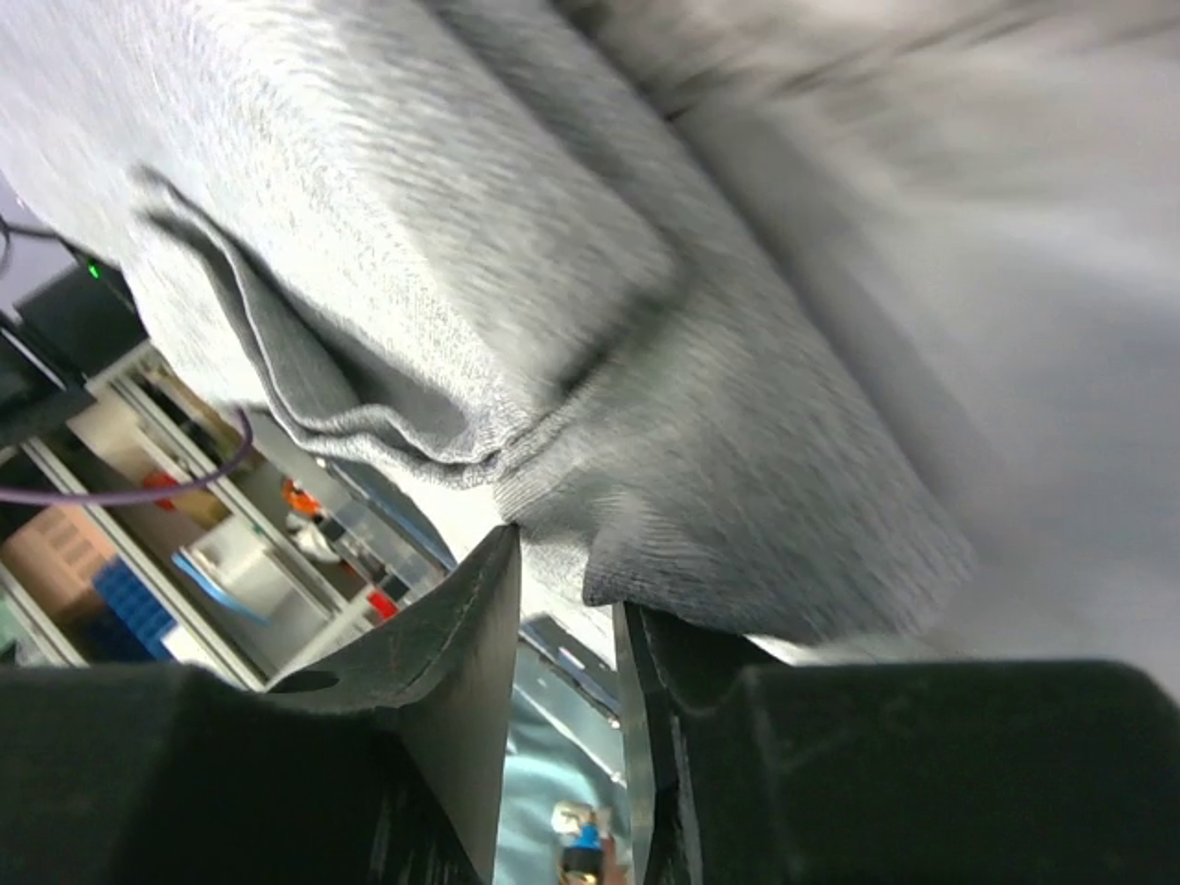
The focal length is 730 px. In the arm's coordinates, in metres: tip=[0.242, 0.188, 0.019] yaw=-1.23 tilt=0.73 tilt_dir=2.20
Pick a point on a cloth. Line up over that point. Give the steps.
Cloth: pixel (402, 225)
Where the gripper would land: (593, 512)
Error right in the image ~ -0.015 m
Error up in the image ~ 0.082 m
Image right, in the arm's axes = (cos(yaw), sin(yaw)) = (cos(-1.23), sin(-1.23)) = (0.334, -0.942)
Image up, in the arm's axes = (-sin(yaw), cos(yaw)) = (0.942, 0.334)
Move = error right * image right + error up * image up = -0.015 * (0.334, -0.942) + 0.082 * (0.942, 0.334) = (0.072, 0.042) m
New position = tip + move = (0.242, 0.188) + (0.072, 0.042) = (0.314, 0.230) m
Distance to move = sqrt(0.072**2 + 0.042**2) = 0.083 m
Lined up already (within 0.02 m)? 0.083 >= 0.02, so no
